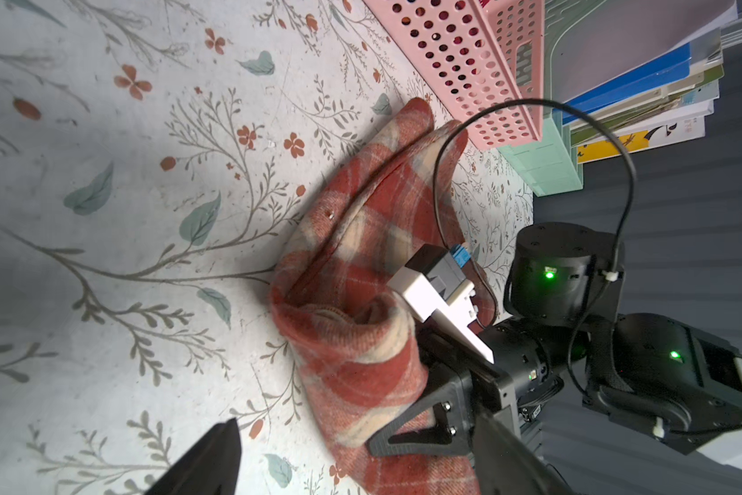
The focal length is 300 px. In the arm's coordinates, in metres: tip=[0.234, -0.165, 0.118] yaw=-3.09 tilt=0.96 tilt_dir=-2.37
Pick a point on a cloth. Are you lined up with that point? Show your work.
Cloth: pixel (361, 381)
Where the gripper would land if lowered straight down: (215, 378)
Error right in the picture ≈ 0.057 m
Error up in the picture ≈ -0.003 m
Picture right, in the arm's axes = (cos(yaw), sin(yaw)) = (cos(-3.09), sin(-3.09)) = (-0.999, -0.052)
Picture up, in the arm's axes = (-sin(yaw), cos(yaw)) = (0.052, -0.999)
Move = error right * picture right + error up * picture up = 0.057 * (-0.999, -0.052) + (-0.003) * (0.052, -0.999) = (-0.057, 0.000) m
Target = tip + move = (0.234, -0.165) + (-0.057, 0.000) = (0.177, -0.165) m
Length of the move = sqrt((-0.057)^2 + 0.000^2) = 0.057 m
Lined up (within 0.02 m)? 0.057 >= 0.02, so no
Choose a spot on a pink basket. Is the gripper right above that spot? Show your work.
Pink basket: pixel (474, 49)
Where the gripper would land if lowered straight down: (215, 378)
Error right in the picture ≈ 0.208 m
Error up in the picture ≈ 0.269 m
Picture right, in the arm's axes = (cos(yaw), sin(yaw)) = (cos(-3.09), sin(-3.09)) = (-0.999, -0.052)
Picture up, in the arm's axes = (-sin(yaw), cos(yaw)) = (0.052, -0.999)
Move = error right * picture right + error up * picture up = 0.208 * (-0.999, -0.052) + 0.269 * (0.052, -0.999) = (-0.194, -0.280) m
Target = tip + move = (0.234, -0.165) + (-0.194, -0.280) = (0.040, -0.445) m
Length of the move = sqrt((-0.194)^2 + (-0.280)^2) = 0.341 m
Lined up (within 0.02 m)? 0.341 >= 0.02, so no
